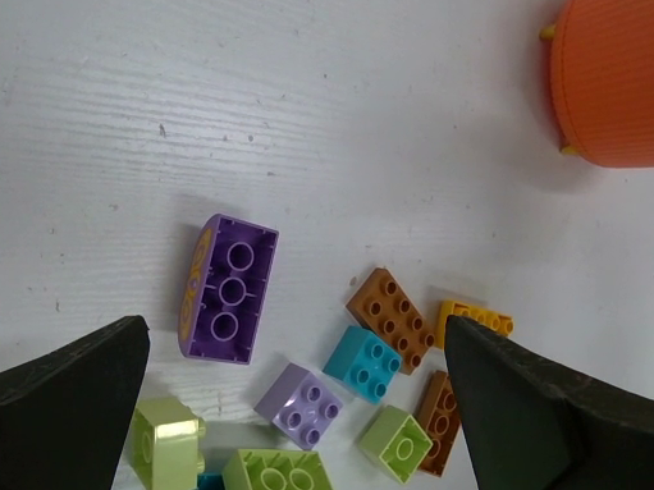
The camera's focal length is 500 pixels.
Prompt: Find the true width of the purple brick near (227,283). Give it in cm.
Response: ~3.5 centimeters

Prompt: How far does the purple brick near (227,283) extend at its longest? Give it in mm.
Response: ~64 millimeters

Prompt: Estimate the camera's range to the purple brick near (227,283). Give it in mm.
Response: ~230 millimeters

